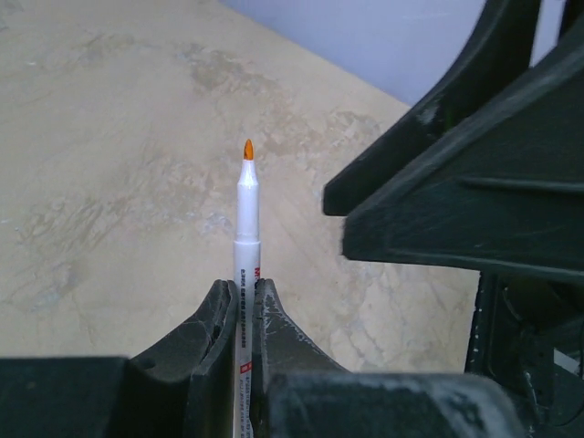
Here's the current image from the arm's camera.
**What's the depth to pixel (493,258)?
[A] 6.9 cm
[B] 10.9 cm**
[B] 10.9 cm

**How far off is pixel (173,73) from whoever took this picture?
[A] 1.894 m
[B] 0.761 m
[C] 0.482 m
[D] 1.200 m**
[C] 0.482 m

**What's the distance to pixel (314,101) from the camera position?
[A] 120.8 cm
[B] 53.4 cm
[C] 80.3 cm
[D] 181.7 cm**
[B] 53.4 cm

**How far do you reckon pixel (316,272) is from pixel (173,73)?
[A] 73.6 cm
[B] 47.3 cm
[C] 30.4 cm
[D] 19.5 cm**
[C] 30.4 cm

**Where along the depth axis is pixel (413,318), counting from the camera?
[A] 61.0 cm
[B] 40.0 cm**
[B] 40.0 cm

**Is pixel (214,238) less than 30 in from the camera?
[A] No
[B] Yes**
[B] Yes

